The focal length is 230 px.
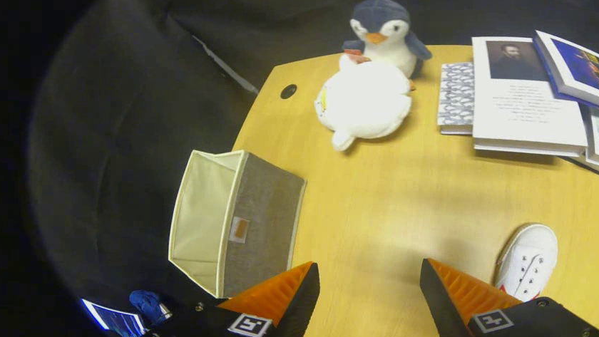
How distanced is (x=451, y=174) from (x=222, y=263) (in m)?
0.39

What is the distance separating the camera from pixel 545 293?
13.8 centimetres

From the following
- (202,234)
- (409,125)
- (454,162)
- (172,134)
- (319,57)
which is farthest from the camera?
(172,134)

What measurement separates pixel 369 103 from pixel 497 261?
34.9 cm

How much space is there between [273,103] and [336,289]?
0.59 meters

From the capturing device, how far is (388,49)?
1.130 feet

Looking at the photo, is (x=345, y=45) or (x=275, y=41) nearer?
(x=345, y=45)

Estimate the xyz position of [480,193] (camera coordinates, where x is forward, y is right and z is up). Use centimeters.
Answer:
(27.6, 27.0, -4.4)

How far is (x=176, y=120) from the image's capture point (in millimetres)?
896

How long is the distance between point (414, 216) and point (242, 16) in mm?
837

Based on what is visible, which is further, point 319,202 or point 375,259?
point 319,202

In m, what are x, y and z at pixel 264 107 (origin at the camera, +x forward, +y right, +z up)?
(0.720, -0.118, 0.219)

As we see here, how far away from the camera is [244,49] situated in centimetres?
80.6

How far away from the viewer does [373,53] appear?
37.2 centimetres

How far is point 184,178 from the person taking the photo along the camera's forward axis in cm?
45.3

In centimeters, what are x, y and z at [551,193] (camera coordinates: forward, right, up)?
(19.4, 36.8, -4.3)

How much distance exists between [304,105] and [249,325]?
1.962 feet

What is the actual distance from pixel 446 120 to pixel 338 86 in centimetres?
19.5

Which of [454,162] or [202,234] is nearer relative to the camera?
[454,162]

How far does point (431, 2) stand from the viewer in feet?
1.08

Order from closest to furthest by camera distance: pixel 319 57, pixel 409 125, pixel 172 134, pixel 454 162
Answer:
pixel 454 162 < pixel 409 125 < pixel 319 57 < pixel 172 134

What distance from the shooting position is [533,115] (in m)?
0.18

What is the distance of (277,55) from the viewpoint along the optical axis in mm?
782
